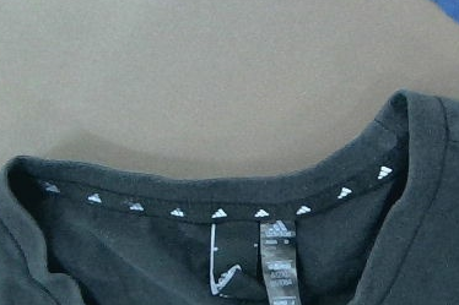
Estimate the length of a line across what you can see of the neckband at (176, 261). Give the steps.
Actual span ≈ 18.0 cm
Endpoints: (41, 285), (421, 220)
Apparent span = √((421 − 41)² + (285 − 220)²) = 386 px
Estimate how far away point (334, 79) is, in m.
0.250
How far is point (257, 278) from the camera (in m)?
0.257
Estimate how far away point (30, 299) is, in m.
0.279
